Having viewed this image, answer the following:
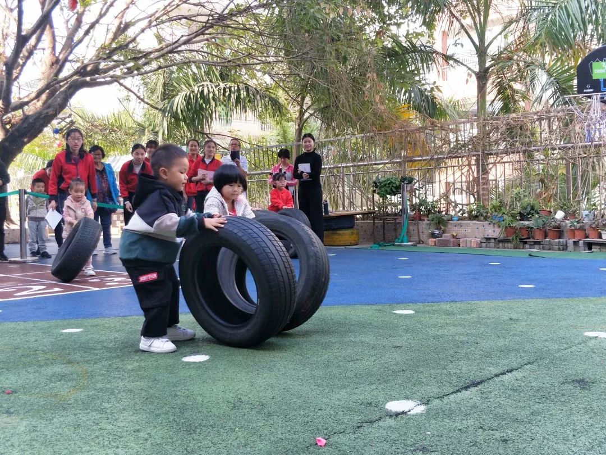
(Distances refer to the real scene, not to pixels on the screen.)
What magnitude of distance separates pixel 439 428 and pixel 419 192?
32.9ft

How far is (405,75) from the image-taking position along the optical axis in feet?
39.3

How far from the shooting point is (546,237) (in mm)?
10008

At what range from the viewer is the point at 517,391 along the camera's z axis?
2.74 m

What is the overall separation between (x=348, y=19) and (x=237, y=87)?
18.8 ft

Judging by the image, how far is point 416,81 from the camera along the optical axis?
1250cm

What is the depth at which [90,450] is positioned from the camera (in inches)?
86.0

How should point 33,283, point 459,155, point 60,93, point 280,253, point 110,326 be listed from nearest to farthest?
1. point 280,253
2. point 110,326
3. point 33,283
4. point 60,93
5. point 459,155

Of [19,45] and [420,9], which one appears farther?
[420,9]

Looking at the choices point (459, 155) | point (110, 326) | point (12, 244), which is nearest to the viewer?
point (110, 326)

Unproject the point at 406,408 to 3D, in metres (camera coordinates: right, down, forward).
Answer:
(0.42, 0.74, 2.55)

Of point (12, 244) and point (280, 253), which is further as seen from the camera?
point (12, 244)

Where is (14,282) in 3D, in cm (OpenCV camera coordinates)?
(-329, 62, 714)

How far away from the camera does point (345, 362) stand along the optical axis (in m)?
3.32

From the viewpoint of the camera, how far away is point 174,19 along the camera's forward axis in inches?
366

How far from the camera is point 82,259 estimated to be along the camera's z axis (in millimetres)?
6691

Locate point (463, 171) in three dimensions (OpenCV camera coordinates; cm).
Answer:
(293, -103, 1147)

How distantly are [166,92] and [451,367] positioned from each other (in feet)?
47.9

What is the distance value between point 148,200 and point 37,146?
20702 millimetres

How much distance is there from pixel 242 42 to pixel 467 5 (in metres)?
5.18

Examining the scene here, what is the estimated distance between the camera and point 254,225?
365cm

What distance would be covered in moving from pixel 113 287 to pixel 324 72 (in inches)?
241

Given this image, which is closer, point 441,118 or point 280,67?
point 280,67
